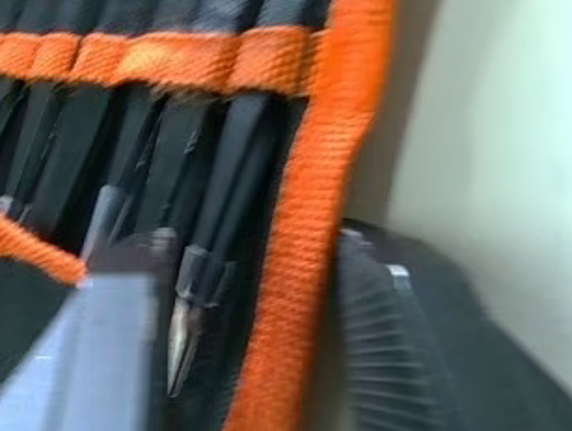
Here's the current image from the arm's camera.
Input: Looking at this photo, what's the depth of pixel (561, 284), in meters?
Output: Looks like 0.090 meters.
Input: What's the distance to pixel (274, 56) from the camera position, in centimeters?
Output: 10.1 centimeters from the camera.
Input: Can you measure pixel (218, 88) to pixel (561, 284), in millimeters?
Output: Roughly 52 millimeters in a straight line.
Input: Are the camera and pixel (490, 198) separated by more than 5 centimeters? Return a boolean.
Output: True
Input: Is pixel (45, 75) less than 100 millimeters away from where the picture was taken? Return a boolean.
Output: False
